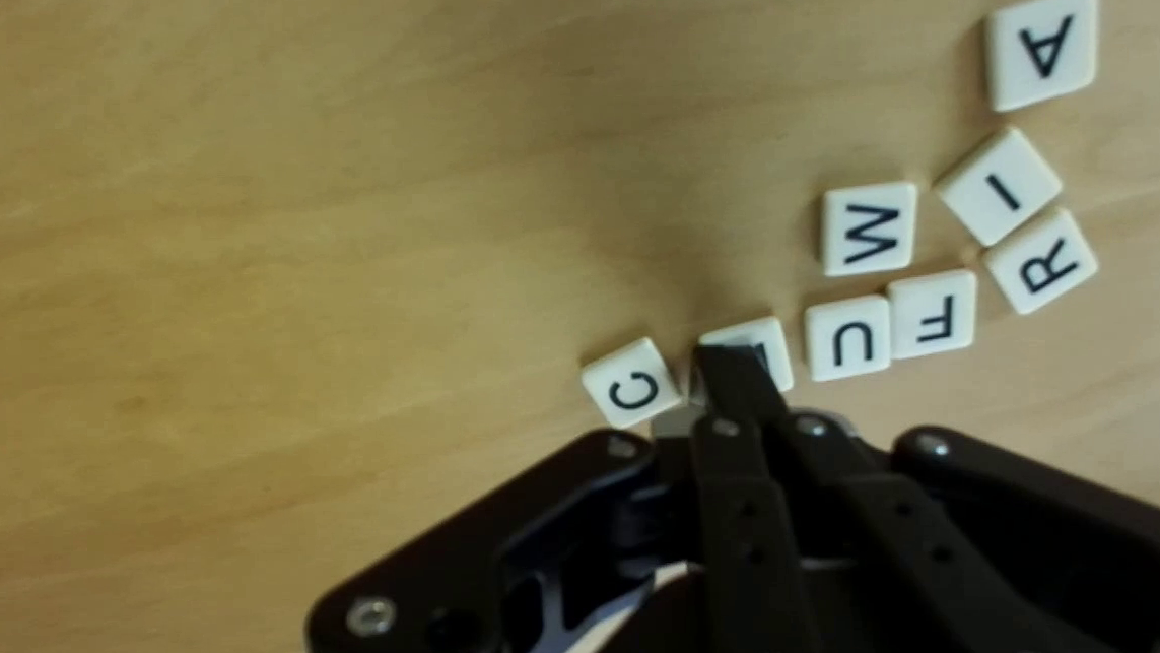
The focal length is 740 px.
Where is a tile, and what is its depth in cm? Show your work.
Position in the image: (1043, 34)
Endpoints: (1030, 0), (1058, 94)
Apparent size = sqrt((1058 - 1030)^2 + (94 - 0)^2) = 98 px
Physical size ≈ 1.9 cm
Depth = focal length * physical size / apparent size = 740 * 1.9 / 98 = 14.3 cm
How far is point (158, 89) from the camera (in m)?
0.141
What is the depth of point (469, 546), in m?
0.097
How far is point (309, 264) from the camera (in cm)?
15.9
